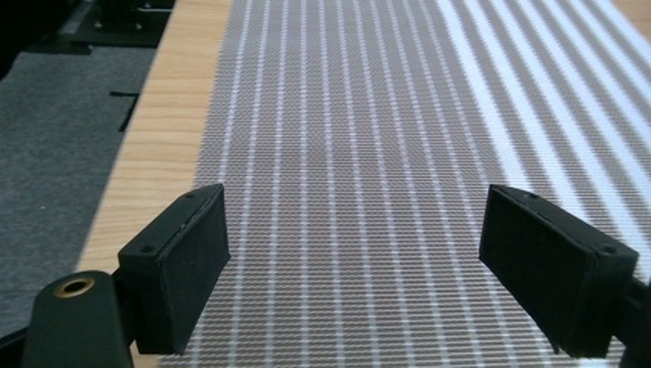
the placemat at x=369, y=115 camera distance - 18 centimeters
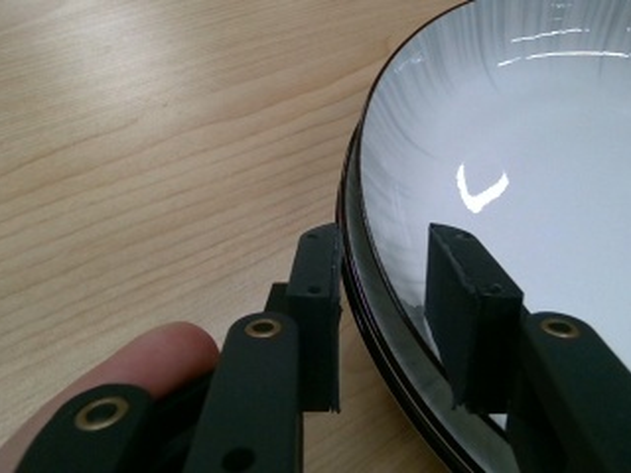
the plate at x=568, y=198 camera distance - 16 centimeters
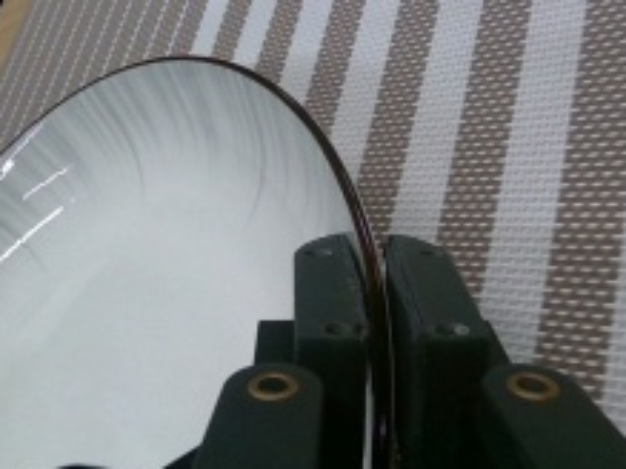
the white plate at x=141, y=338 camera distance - 16 centimeters
